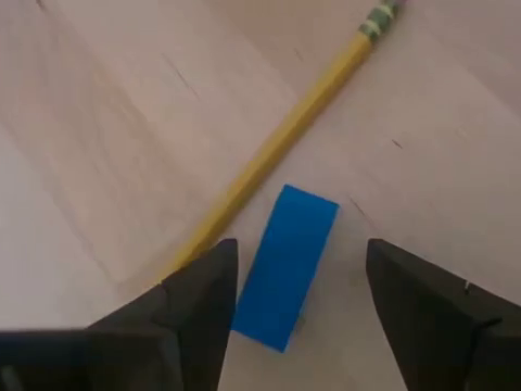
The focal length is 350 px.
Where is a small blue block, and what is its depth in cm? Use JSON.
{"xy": [302, 218], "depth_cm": 11.5}
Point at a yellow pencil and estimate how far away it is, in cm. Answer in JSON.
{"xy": [290, 130], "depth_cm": 12.1}
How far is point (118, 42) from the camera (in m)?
0.138
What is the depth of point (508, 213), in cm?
10.9
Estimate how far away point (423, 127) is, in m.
0.116
